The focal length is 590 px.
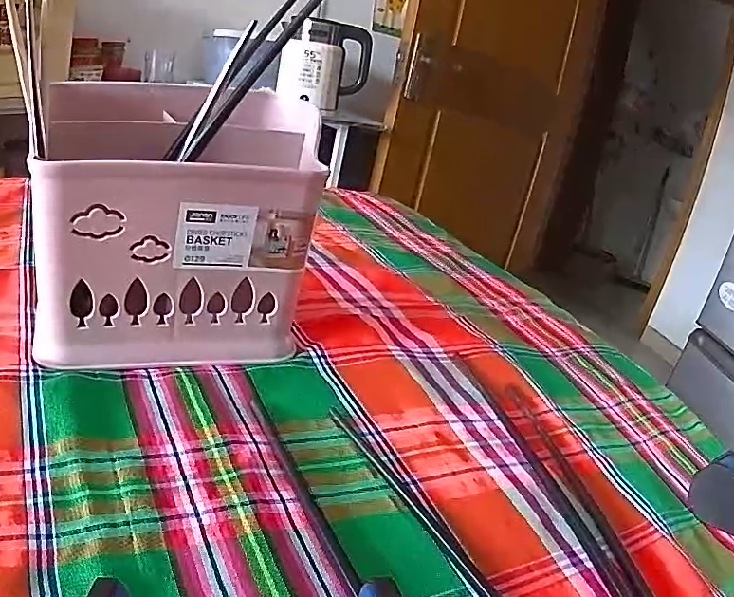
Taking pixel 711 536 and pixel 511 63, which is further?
pixel 511 63

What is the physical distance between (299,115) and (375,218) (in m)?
0.32

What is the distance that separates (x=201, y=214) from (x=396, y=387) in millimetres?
141

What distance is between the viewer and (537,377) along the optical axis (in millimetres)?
387

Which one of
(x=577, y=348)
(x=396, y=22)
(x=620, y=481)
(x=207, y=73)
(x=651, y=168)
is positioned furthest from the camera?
(x=651, y=168)

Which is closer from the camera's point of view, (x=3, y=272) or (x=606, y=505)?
(x=606, y=505)

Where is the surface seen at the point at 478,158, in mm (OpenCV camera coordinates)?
(338, -422, 1691)

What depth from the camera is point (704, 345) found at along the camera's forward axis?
0.98 meters

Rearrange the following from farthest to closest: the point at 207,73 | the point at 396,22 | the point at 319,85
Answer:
the point at 396,22 > the point at 207,73 > the point at 319,85

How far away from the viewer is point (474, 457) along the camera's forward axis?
0.938ft

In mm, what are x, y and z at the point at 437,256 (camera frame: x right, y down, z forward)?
(70, -42, 572)

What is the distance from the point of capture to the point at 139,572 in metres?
0.17

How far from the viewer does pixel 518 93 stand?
5.464 feet

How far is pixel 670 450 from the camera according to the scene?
35.4cm

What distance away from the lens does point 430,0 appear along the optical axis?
1341mm

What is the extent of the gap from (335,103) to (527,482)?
1.21 meters

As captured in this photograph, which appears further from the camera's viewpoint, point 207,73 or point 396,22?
point 396,22

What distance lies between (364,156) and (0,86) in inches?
35.47

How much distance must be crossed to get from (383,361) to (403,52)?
49.47 inches

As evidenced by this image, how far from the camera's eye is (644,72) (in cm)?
326.6

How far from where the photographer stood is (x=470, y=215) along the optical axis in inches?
70.26

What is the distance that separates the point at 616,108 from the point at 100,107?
11.792 ft

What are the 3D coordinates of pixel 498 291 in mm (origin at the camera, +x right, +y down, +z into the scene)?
(119, -10, 524)
